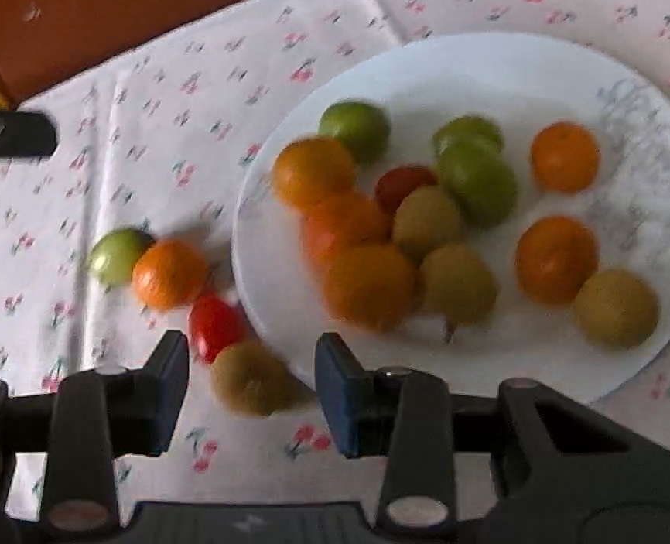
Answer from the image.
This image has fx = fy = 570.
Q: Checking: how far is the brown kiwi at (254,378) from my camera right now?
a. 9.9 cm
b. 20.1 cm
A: b
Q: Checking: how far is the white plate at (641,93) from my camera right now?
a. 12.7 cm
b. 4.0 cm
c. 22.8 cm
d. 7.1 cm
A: c
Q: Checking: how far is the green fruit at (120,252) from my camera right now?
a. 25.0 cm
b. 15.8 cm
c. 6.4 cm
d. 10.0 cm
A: a
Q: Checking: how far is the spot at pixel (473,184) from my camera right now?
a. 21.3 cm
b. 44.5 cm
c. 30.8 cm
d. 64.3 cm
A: a
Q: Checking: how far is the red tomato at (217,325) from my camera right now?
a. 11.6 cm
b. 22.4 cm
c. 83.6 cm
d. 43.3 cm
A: b
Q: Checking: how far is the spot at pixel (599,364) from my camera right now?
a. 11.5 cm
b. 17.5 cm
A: b
